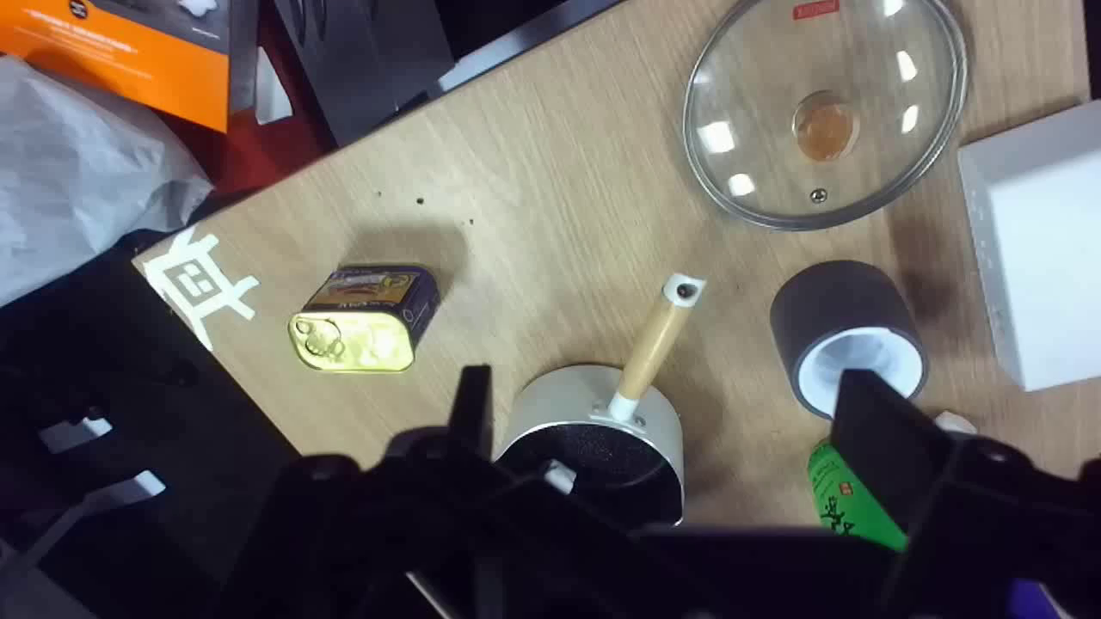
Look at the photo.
(1) What would you say the width of the pull-tab can is? (Unit: inches) Round it. Use a full sentence.
Solution: The physical width of the pull-tab can comes out to 4 in.
(2) How far apart are the tabletop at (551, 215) and the pull-tab can at (365, 319) in real space, point to point? (Unit: inches) Round it. Use a full sentence.
Solution: distance from the tabletop to the pull-tab can is roughly 6 in
